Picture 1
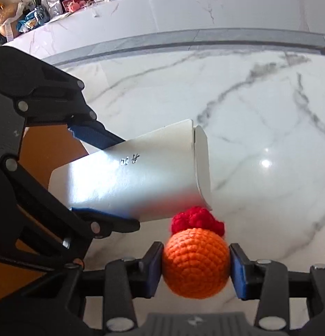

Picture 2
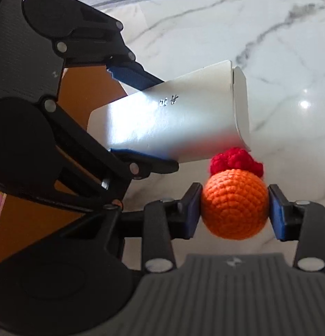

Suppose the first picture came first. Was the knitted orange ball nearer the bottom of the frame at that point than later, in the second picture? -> Yes.
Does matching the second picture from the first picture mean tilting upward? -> No.
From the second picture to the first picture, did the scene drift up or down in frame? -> Down.
